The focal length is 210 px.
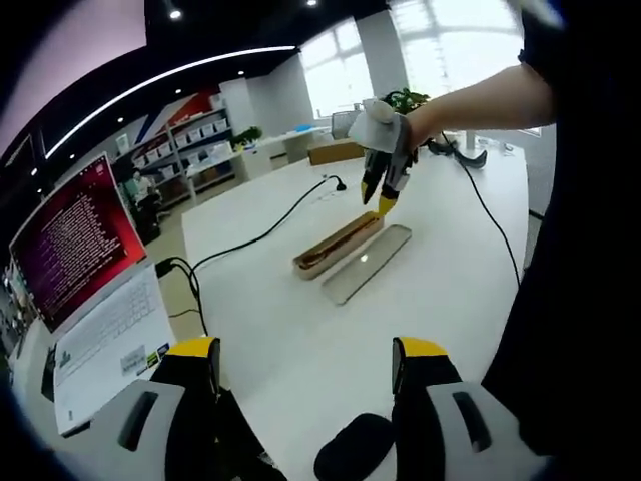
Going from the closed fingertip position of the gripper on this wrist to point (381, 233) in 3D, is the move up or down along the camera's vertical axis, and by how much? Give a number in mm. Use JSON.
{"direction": "up", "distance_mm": 68}

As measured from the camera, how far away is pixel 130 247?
0.284m

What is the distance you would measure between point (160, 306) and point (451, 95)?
51.7cm

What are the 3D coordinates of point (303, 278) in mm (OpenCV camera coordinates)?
(-14, 67, 391)

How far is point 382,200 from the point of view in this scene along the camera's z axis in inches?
13.62

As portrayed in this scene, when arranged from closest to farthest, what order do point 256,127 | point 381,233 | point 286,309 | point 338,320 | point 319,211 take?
point 338,320
point 286,309
point 381,233
point 319,211
point 256,127

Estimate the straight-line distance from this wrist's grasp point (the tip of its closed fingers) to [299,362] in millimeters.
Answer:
174

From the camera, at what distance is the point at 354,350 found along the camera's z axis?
0.255 m

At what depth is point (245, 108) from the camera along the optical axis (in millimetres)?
4345

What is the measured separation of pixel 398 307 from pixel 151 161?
5.652 meters

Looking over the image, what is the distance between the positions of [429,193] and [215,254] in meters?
0.635

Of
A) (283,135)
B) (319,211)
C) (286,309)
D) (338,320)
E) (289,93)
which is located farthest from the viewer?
(289,93)

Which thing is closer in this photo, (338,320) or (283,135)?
(338,320)

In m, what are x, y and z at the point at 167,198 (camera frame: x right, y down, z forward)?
(-3.533, -1.061, 4.274)

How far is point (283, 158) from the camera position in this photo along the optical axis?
463.1cm

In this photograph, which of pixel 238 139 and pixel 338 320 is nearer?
pixel 338 320

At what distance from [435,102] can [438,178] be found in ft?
1.641

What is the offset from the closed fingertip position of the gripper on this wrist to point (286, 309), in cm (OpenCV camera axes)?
(-3.8, 6.1, 21.6)

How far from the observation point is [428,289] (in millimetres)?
304

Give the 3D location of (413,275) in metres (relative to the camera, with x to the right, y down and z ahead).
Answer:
(0.178, 0.058, 0.337)

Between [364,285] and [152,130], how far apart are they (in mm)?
5864

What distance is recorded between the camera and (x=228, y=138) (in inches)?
175.24

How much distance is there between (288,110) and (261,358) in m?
5.281

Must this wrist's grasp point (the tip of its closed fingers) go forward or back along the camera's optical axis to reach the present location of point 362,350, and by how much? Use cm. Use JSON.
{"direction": "forward", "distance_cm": 12.9}

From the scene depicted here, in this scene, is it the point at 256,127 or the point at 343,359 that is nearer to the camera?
the point at 343,359

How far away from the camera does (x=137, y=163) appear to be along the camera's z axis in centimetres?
358.7

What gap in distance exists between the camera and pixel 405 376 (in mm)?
69
